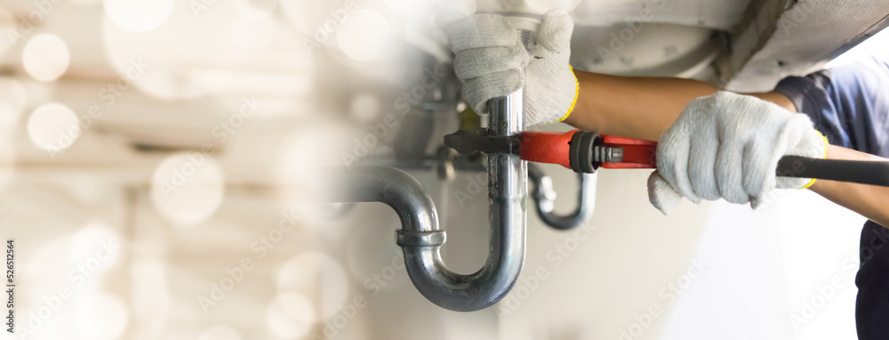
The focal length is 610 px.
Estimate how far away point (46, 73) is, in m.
0.515
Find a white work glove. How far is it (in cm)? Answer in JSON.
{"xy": [730, 150], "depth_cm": 47.6}
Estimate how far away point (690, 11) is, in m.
0.832
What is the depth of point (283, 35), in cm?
66.6
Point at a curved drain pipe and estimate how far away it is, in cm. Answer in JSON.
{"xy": [430, 233], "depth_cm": 64.4}
